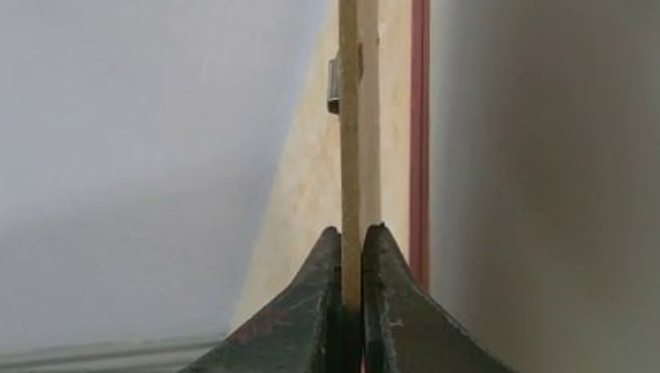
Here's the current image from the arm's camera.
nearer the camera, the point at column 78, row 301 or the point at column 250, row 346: point at column 250, row 346
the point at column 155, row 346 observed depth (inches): 37.4
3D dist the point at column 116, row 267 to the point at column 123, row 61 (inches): 11.3
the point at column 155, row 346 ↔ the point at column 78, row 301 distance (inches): 5.5
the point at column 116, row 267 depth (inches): 32.6
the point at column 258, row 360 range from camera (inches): 3.2
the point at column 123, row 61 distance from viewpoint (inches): 25.0
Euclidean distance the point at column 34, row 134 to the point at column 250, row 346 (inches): 25.3
